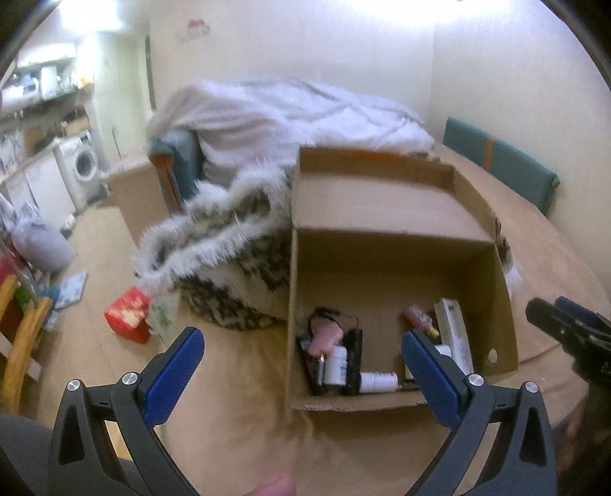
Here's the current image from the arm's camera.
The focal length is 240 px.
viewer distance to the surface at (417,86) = 1.333 m
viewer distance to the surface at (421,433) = 0.205 m
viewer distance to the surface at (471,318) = 0.294 m
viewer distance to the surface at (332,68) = 1.239 m
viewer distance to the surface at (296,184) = 0.305 m
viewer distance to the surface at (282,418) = 0.231 m
